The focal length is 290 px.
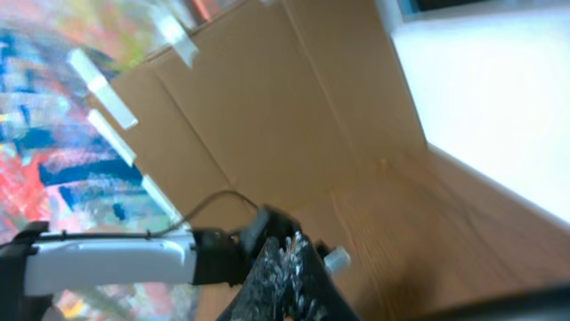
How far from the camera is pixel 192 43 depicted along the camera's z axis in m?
0.75

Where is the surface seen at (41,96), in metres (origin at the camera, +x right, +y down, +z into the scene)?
(-0.656, -0.170, 0.779)

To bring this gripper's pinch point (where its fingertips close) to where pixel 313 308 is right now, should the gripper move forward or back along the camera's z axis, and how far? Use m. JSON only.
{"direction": "back", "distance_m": 0.035}

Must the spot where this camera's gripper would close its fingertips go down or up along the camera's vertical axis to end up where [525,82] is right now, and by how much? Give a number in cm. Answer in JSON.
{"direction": "up", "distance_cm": 15.6}

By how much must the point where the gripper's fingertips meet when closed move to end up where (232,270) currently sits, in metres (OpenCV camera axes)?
(-0.069, 0.119, 0.303)

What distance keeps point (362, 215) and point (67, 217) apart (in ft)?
3.00

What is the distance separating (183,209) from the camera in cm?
93.3

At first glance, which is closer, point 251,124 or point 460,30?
point 460,30

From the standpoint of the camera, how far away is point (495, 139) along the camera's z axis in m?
0.58

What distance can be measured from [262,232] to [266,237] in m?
0.01

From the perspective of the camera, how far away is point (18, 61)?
2.443 ft

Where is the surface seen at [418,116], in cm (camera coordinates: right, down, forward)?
(41.0, -12.9, 86.7)

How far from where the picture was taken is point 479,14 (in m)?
0.50

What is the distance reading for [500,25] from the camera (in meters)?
0.46

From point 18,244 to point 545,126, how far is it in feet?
2.35

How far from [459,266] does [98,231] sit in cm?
102.0

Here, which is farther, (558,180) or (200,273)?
(558,180)

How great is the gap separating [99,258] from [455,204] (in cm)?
68.5

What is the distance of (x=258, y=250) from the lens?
1.371 ft

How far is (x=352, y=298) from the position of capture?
1.905 feet

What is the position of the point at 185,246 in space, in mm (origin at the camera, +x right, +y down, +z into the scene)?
(-127, 115, 379)

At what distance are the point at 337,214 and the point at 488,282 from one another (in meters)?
0.39

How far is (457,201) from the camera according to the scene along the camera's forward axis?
65.9cm

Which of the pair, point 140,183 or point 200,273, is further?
point 140,183

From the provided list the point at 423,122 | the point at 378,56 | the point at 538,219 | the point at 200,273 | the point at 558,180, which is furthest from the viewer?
the point at 423,122

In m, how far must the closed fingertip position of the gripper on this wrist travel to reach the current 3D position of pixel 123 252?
0.31

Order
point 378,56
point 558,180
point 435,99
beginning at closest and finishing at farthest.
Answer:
point 558,180
point 435,99
point 378,56
